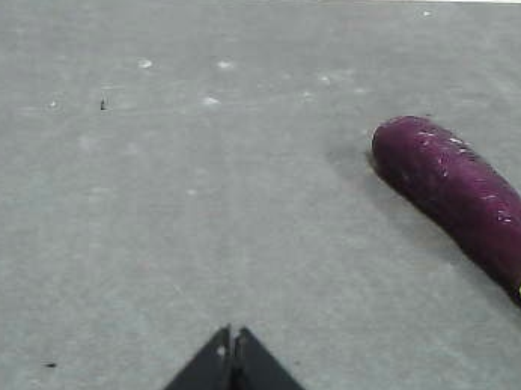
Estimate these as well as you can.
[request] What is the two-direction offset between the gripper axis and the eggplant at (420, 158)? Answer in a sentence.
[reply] Aligning the claw with the eggplant at (420, 158) in gripper coordinates takes 10.6 cm right and 3.4 cm down.
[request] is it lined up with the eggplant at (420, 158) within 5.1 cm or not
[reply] Nope.
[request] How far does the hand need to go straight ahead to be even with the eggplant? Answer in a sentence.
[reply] The remaining forward travel before the fingers are even with the eggplant is 25.7 cm.
